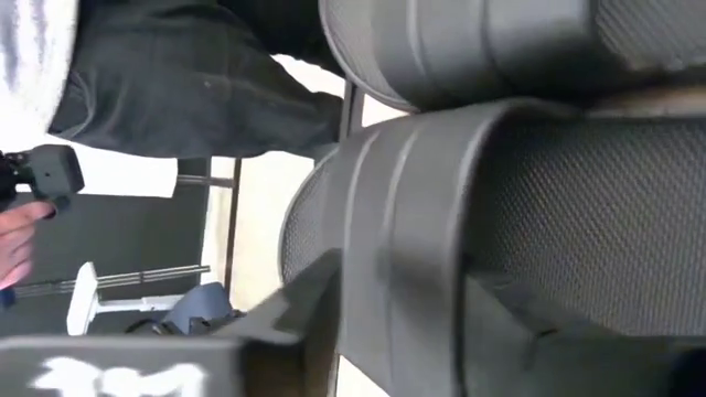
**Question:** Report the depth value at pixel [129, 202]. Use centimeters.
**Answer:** 192.8 cm.

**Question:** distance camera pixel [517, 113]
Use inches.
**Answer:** 3.7 in.

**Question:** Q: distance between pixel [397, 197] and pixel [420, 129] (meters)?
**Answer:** 0.021 m.

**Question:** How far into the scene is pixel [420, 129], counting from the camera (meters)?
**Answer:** 0.104 m.

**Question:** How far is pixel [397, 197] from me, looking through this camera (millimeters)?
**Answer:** 101 mm.

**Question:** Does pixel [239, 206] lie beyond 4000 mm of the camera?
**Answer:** No.

